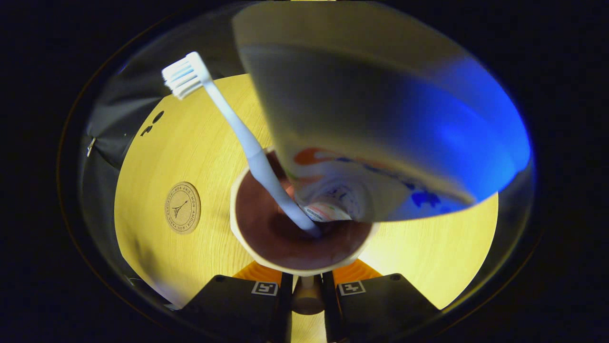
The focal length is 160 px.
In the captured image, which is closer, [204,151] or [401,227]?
[401,227]

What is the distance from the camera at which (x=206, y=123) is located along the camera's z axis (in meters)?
0.232

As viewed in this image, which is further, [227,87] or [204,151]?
[227,87]

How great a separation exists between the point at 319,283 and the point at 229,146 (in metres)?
0.219

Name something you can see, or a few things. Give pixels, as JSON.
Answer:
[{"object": "cup", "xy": [266, 257]}]

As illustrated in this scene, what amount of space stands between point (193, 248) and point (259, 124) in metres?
0.238

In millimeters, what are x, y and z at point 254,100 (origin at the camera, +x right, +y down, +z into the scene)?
(-92, -157, 239)

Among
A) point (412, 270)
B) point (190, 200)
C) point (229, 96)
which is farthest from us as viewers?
point (229, 96)

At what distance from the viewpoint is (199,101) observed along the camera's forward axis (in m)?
0.261

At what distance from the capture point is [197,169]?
19.9cm

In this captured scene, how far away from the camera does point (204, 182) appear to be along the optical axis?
190 mm

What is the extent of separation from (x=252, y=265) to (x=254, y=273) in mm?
12

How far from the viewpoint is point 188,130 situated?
232mm

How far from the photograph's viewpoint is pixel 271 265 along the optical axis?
0.224 ft

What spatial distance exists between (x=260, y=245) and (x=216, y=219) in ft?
0.433

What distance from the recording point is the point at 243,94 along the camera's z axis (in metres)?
0.251

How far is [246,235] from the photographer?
0.071m

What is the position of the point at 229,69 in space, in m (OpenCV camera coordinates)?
(-0.192, -0.306, 0.262)
